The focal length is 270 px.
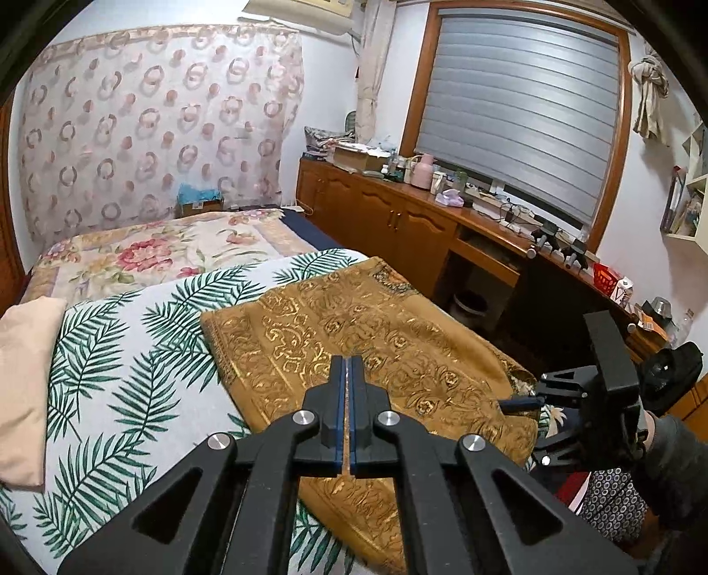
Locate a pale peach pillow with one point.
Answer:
(22, 376)

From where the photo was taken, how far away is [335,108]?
1.976 m

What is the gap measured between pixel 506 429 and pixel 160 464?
29.2cm

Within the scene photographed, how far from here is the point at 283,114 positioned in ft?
5.672

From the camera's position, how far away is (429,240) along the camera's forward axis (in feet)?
4.570

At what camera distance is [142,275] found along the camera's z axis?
760 millimetres

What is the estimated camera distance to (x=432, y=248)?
140.0 centimetres

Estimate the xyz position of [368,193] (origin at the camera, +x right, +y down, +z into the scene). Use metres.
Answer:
(0.135, -0.654, 1.635)

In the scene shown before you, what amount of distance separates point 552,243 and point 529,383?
3.913 feet

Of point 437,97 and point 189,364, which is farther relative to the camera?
point 437,97

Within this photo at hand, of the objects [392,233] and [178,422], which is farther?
[392,233]

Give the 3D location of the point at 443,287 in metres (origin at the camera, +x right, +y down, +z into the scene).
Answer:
(0.544, -0.059, 1.494)

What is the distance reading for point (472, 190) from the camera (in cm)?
149.5

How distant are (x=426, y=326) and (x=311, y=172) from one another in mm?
2041

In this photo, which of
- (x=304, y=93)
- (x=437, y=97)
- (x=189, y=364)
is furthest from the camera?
(x=304, y=93)

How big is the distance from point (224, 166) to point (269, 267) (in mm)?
1755

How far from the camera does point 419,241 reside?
1.452 m

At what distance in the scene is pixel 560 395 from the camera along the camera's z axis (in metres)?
0.178
